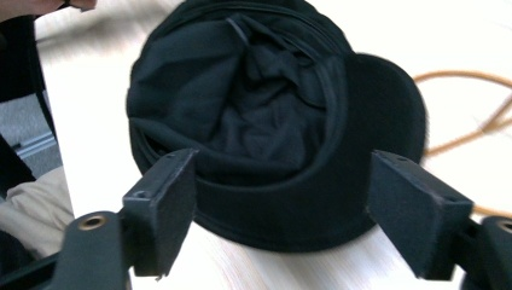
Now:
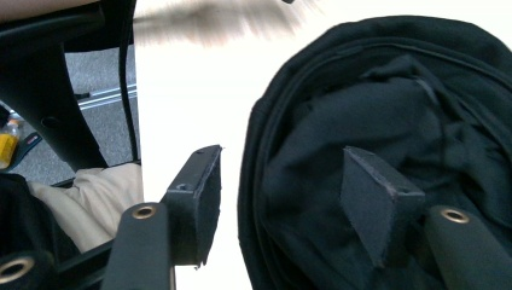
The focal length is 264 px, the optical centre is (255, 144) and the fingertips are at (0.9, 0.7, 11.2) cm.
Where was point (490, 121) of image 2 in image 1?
[304, 46]
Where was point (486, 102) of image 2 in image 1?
[296, 34]
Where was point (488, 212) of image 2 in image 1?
[307, 99]
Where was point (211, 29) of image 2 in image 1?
[110, 36]
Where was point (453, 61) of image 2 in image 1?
[267, 10]
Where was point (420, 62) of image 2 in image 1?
[249, 16]
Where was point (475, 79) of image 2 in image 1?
[285, 20]
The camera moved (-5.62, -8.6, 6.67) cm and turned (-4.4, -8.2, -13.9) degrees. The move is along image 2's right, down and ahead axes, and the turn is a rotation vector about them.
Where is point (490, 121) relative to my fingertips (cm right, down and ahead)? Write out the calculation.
Match in image 1: (304, 46)
Lens distortion: small
Without the rotation = (304, 46) rotated by (4.4, 8.2, 13.9) degrees = (373, 38)
Parallax in x = 373 - 490 = -117 px
Pixels from centre = 373 - 255 = 118 px
Depth = (focal length · move right - pixels from centre · move ahead) / parallax = (264 · (-5.62) - 118 · 6.67) / (-117) = (-1483.68 - 787.06) / (-117) = -2270.74 / (-117) = 19.4 cm
Right of the camera ≈ 17.5 cm
Down from the camera ≈ -1.7 cm
From the fingertips = (right, down, depth) - fingertips = (17.5, -1.7, 19.4) - (0.9, 0.7, 11.2) = (16.6, -2.4, 8.2) cm
Between the fingers? no
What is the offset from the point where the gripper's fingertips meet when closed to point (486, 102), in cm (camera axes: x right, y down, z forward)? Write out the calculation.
Match in image 1: (296, 34)
Lens distortion: small
Without the rotation = (296, 34) rotated by (4.4, 8.2, 13.9) degrees = (368, 23)
Parallax in x = 368 - 486 = -118 px
Pixels from centre = 368 - 255 = 113 px
Depth = (focal length · move right - pixels from centre · move ahead) / parallax = (264 · (-5.62) - 113 · 6.67) / (-118) = (-1483.68 - 753.71) / (-118) = -2237.39 / (-118) = 19.0 cm
Right of the camera ≈ 16.8 cm
Down from the camera ≈ -3.1 cm
From the fingertips = (right, down, depth) - fingertips = (16.8, -3.1, 19.0) - (0.9, 0.7, 11.2) = (15.9, -3.8, 7.8) cm
Between the fingers? no
